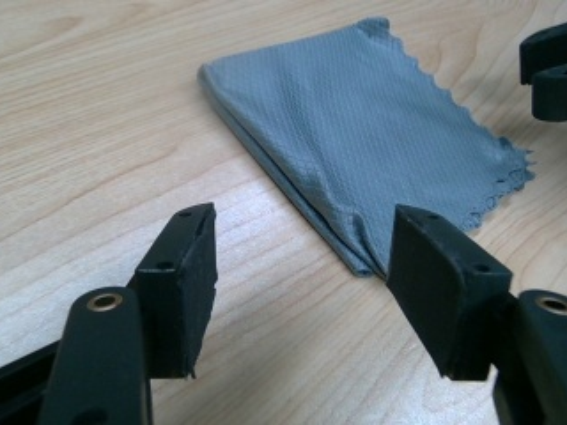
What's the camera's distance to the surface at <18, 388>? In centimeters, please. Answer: 6cm
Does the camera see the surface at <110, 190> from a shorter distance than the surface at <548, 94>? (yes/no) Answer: yes
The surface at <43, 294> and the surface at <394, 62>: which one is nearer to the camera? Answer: the surface at <43, 294>
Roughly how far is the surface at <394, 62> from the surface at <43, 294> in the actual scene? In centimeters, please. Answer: 20cm
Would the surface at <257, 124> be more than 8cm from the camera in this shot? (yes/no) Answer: yes
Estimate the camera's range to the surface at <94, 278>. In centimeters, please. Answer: 12cm
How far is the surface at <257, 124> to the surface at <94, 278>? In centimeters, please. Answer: 8cm
